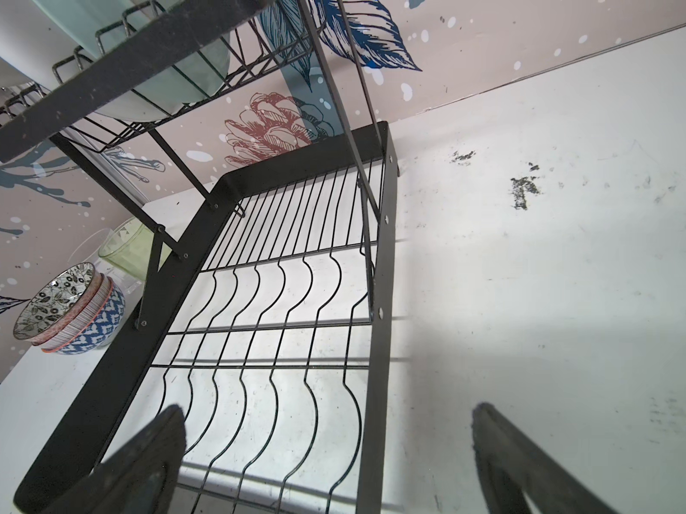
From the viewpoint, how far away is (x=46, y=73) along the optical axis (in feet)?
0.549

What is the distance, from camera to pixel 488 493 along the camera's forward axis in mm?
85

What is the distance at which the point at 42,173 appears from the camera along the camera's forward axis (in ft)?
2.004

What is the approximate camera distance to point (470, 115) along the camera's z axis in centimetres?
42.5

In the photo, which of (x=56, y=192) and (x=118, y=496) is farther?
(x=56, y=192)

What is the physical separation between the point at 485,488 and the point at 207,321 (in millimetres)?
319

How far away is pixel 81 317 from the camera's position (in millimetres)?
363

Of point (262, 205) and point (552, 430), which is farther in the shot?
point (262, 205)

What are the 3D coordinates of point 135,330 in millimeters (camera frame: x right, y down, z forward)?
(-231, 76, 310)

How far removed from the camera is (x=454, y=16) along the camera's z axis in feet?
1.383

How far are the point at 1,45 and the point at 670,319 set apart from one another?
1.412ft

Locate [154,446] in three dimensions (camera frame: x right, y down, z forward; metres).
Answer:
(-0.051, 0.048, 0.076)

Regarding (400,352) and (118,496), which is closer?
(118,496)

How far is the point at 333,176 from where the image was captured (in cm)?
43.0

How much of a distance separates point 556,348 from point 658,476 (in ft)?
0.227

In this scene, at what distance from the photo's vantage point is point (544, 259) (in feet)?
0.825

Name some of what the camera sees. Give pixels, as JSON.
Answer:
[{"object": "clear glass", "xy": [91, 249]}, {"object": "green glass", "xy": [128, 249]}]

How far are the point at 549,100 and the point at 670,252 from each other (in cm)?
24.4
